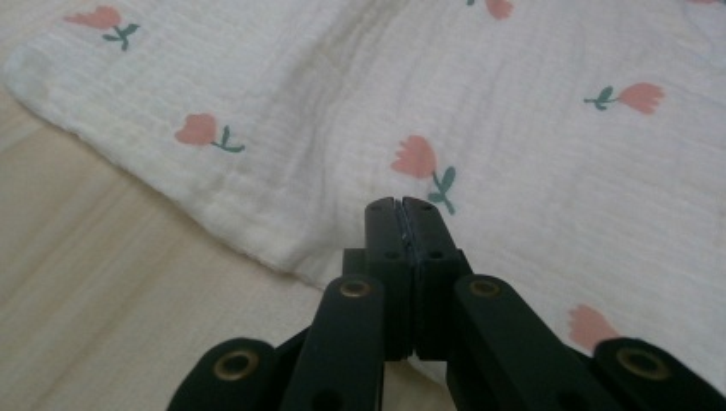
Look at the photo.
Q: Where along the depth axis is pixel 103,59, counting from the camera? Measure in cm.
A: Approx. 14.1 cm
Q: When you look at this photo, can you tell me which of the two, pixel 550,53 or pixel 470,307, is positioned farther away from the camera that took it?
A: Pixel 550,53
Q: In this picture, how far from the camera is pixel 122,293? Measure in cm.
A: Approx. 10.3 cm
Q: Can you tell how far pixel 697,350 is from the camera? Measure in cm.
A: Approx. 10.6 cm
